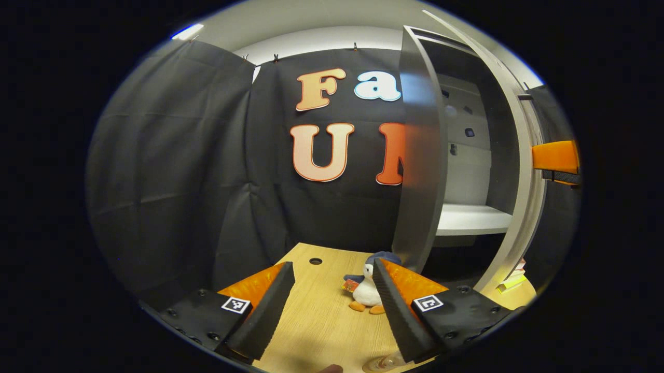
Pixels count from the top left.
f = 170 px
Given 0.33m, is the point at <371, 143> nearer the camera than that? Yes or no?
no
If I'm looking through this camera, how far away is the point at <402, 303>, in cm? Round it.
7
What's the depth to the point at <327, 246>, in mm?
859
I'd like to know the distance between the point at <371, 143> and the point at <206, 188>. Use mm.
818
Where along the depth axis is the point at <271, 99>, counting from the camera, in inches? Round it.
31
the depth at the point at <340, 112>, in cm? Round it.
74
